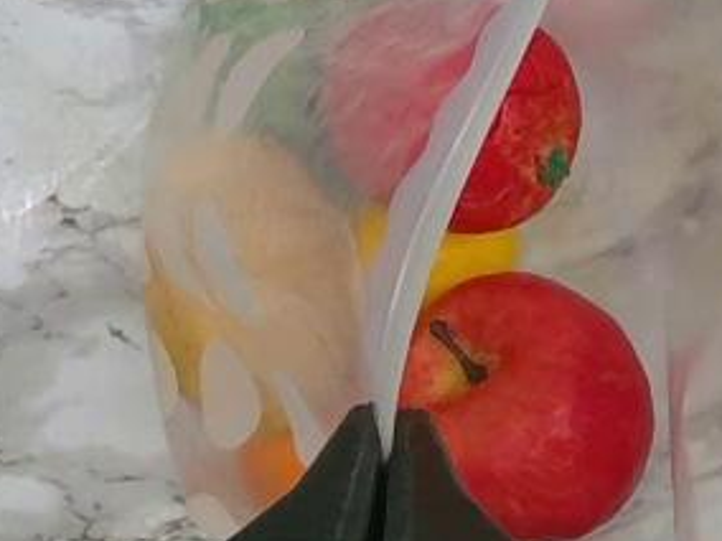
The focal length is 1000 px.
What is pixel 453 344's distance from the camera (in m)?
0.27

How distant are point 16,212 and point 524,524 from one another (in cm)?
22.2

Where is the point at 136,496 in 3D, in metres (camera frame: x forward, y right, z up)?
(0.376, -0.083, -0.085)

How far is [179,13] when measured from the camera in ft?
1.22

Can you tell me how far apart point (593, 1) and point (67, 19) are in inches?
7.64

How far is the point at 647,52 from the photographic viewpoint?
0.38m

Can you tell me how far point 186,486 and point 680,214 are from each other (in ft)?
0.70

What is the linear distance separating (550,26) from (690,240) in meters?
0.10

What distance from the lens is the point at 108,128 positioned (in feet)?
1.22

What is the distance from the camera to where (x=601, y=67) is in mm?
375

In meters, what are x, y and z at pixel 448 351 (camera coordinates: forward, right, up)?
(0.273, 0.024, -0.022)

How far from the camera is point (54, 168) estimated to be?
14.65 inches

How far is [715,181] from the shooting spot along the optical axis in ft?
1.24

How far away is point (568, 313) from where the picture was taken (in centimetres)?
26.4

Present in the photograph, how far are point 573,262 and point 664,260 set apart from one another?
3.6 cm

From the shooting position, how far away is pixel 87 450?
1.230 feet

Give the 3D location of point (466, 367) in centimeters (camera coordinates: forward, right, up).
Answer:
(26.9, 2.9, -2.6)
